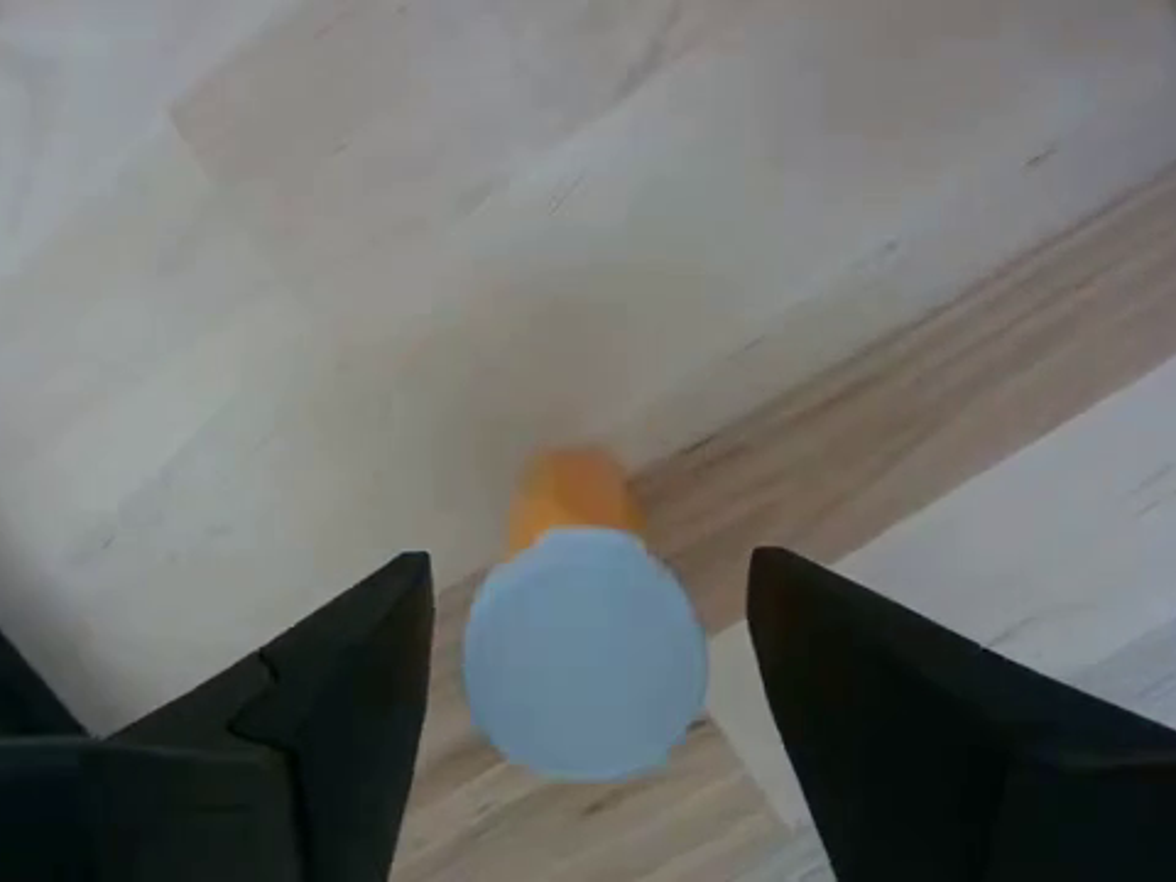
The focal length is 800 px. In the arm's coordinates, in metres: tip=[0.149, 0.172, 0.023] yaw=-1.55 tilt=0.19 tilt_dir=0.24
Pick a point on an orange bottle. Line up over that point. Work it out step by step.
Orange bottle: pixel (579, 623)
Spot straight below the gripper: (591, 586)
Gap right in the picture ~ -0.002 m
Gap up in the picture ~ 0.005 m, ignoring height (the point only appears below the landing spot because of the viewpoint)
Picture right, in the arm's axes = (cos(yaw), sin(yaw)) = (cos(-1.55), sin(-1.55)) = (0.021, -1.000)
Picture up, in the arm's axes = (-sin(yaw), cos(yaw)) = (1.000, 0.021)
Move = gap right * picture right + gap up * picture up = -0.002 * (0.021, -1.000) + 0.005 * (1.000, 0.021) = (0.005, 0.002) m
New position = tip + move = (0.149, 0.172) + (0.005, 0.002) = (0.154, 0.174) m
Distance to move = sqrt(0.005**2 + 0.002**2) = 0.005 m
Lined up before the move (within 0.02 m)? 0.005 < 0.02, so yes
